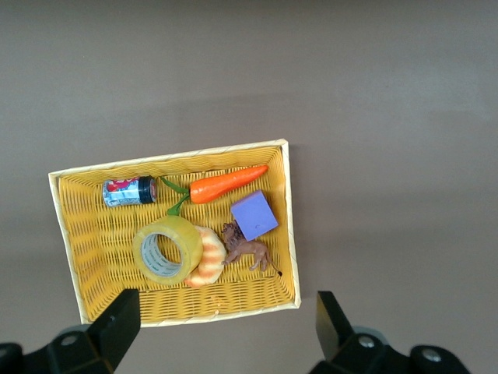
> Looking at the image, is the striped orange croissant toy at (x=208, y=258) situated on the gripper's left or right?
Left.
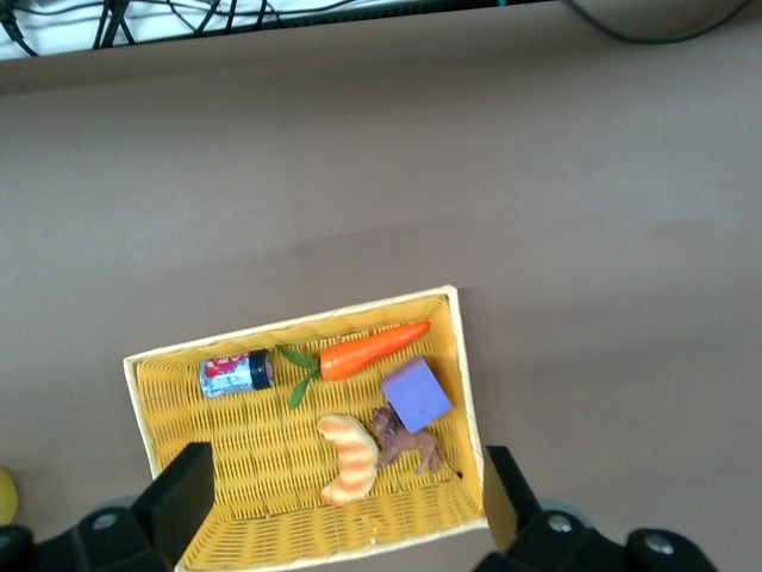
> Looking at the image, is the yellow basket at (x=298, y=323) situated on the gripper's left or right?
Left.
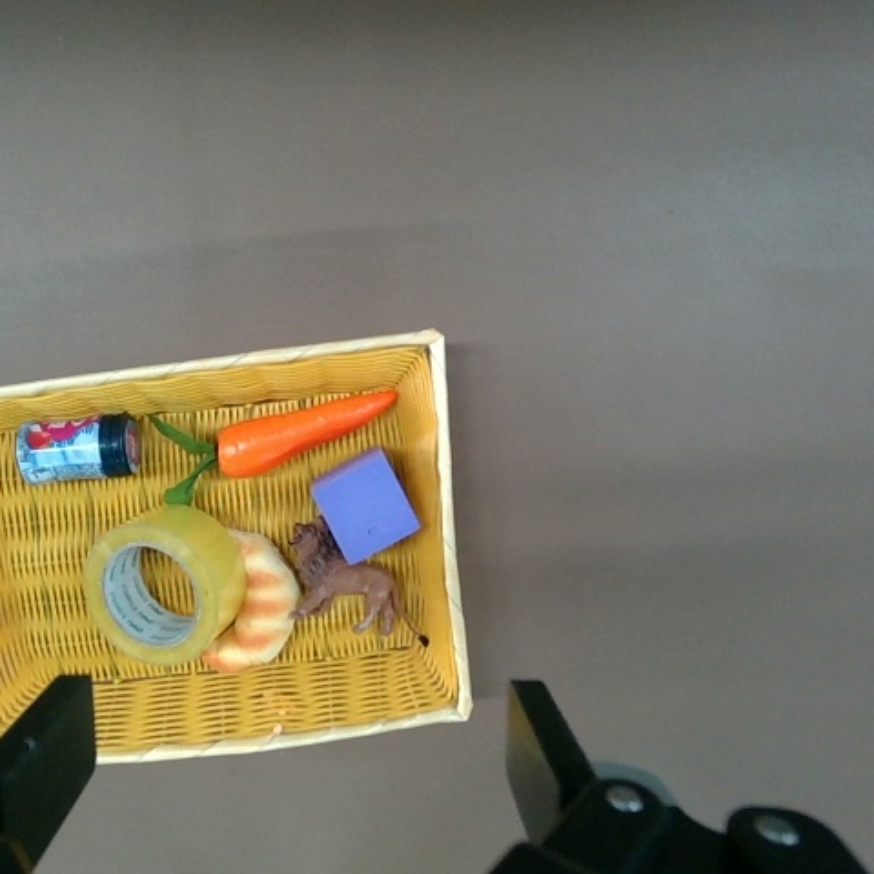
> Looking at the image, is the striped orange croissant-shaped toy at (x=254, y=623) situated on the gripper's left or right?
Left.
